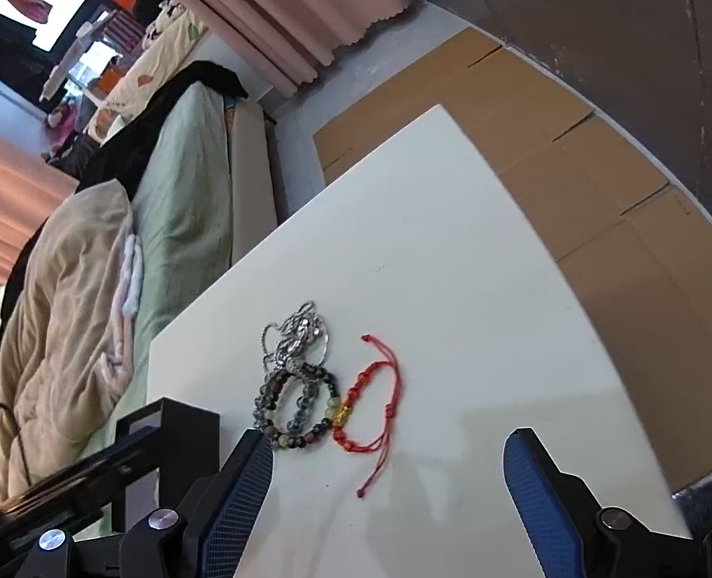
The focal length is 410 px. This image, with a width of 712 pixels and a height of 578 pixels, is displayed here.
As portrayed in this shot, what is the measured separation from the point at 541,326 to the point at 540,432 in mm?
55

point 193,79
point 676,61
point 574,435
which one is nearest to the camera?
point 574,435

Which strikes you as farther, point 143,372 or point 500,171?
point 500,171

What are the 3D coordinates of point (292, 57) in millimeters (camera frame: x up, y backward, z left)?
(926, -1455, 263)

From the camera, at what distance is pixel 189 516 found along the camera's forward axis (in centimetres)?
7.6

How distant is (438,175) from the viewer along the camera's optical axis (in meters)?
0.294

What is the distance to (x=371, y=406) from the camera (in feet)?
0.813

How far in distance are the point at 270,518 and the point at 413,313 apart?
17.7 centimetres

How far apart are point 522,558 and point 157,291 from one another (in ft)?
1.994

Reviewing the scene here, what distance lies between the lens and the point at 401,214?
30.1 centimetres

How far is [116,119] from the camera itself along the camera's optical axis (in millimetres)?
1347

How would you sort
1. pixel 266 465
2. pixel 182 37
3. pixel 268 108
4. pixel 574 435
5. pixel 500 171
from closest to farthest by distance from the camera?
pixel 266 465 < pixel 574 435 < pixel 500 171 < pixel 182 37 < pixel 268 108

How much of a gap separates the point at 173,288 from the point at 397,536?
0.550 meters

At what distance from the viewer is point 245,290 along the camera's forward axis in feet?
1.303

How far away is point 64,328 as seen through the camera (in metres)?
0.628

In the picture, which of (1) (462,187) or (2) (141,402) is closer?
(1) (462,187)

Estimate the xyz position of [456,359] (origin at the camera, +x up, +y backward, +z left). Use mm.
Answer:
(-39, -224, -56)

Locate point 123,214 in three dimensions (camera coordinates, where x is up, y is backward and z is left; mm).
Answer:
(170, -781, 501)

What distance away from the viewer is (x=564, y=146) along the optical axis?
0.758m

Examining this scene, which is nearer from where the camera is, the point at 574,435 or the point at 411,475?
the point at 574,435

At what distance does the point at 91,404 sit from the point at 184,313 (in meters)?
0.233

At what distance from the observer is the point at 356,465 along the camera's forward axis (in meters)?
0.235

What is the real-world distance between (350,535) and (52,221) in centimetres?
92.2
